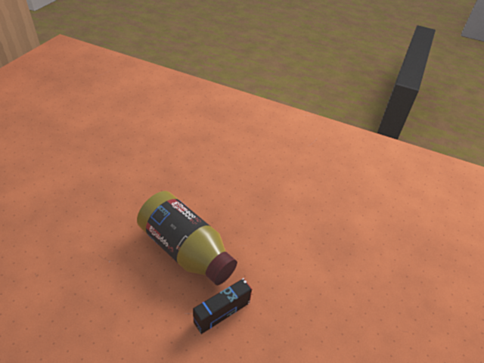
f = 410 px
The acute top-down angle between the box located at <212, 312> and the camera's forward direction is 51°.
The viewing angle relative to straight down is 44°.
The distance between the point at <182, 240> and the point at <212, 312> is 3 in.
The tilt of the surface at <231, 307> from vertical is 0°.
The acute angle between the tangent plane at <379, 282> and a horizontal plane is 0°.
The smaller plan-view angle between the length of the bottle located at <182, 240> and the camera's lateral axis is 44°.
